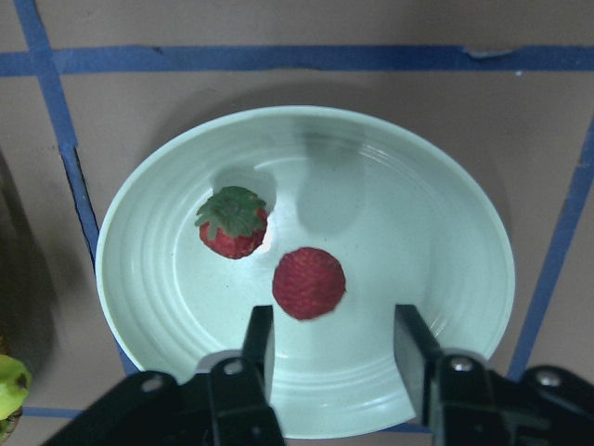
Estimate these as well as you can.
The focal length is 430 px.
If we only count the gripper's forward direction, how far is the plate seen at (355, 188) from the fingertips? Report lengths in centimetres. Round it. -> 5 cm.
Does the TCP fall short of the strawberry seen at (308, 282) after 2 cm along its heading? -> Yes.
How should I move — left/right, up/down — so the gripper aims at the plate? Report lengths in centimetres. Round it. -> 1 cm to the right, then 4 cm up.
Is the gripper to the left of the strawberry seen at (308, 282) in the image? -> No.
